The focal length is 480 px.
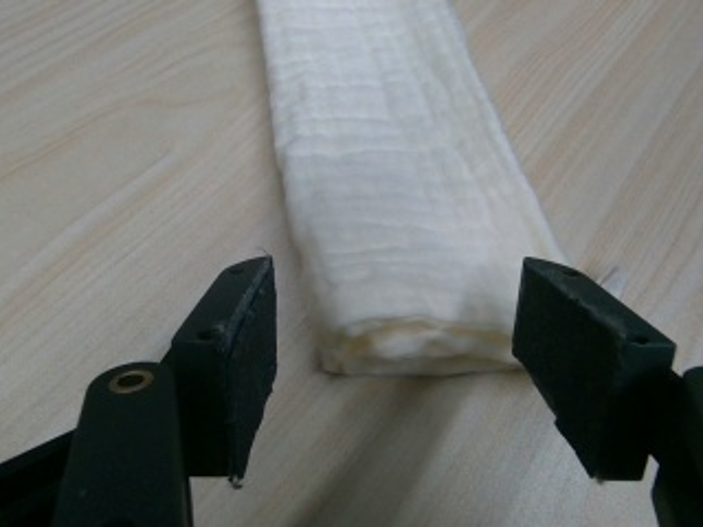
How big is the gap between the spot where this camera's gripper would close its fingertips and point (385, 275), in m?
0.03

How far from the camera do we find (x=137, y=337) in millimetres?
128

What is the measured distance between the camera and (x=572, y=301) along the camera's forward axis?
8.1 cm

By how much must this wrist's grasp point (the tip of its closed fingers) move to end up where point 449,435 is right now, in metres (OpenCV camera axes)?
(0.014, 0.037, 0.008)

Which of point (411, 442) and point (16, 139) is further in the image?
point (16, 139)

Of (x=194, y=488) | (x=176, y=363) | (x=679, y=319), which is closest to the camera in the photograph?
(x=176, y=363)

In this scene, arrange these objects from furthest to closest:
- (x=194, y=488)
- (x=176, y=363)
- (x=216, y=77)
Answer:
(x=216, y=77) → (x=194, y=488) → (x=176, y=363)

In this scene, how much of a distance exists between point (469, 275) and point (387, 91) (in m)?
0.08

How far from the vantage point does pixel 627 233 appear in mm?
153

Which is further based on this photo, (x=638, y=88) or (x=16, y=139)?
(x=638, y=88)

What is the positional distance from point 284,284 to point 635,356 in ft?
0.30

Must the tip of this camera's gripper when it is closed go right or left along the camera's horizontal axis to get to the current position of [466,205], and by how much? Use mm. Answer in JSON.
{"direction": "right", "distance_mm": 27}

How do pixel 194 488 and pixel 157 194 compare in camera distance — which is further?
pixel 157 194

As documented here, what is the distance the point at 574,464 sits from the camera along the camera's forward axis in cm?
12.0

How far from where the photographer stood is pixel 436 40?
189mm

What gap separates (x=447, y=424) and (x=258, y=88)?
0.13m

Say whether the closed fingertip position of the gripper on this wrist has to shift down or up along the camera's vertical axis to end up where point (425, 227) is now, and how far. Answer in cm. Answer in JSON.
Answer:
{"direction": "up", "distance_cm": 1.9}

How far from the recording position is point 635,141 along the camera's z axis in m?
0.17

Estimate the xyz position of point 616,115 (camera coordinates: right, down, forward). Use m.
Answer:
(0.100, -0.056, 0.177)

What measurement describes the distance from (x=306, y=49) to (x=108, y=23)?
0.250 feet

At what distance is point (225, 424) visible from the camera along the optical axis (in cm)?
7.0

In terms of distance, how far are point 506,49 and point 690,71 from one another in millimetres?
77

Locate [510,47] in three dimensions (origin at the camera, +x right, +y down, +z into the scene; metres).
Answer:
(0.064, -0.087, 0.191)

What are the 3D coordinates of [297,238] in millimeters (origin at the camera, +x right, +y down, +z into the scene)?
(-16, -8, 144)

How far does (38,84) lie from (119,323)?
0.10 m

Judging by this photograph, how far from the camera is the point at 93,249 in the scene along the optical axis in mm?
138

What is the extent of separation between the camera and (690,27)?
0.671 feet
